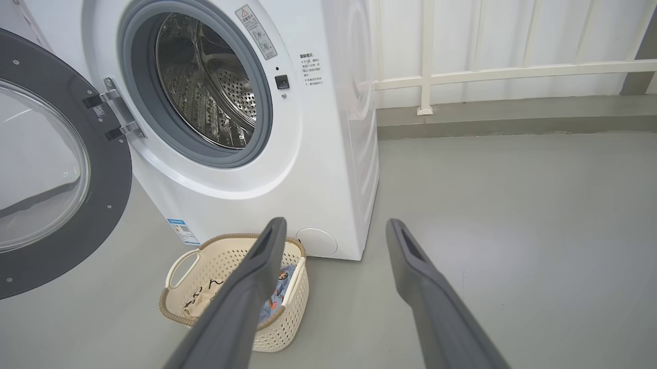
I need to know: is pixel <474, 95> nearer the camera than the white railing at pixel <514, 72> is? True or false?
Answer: false
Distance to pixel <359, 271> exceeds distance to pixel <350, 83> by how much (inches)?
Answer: The depth gap between pixel <350, 83> and the farther pixel <359, 271> is 5.4 inches.
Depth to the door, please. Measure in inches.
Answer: The range from the camera to the door is 17.8 inches.
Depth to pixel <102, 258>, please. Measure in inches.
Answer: In this image, the depth of pixel <102, 258> is roughly 33.0 inches.
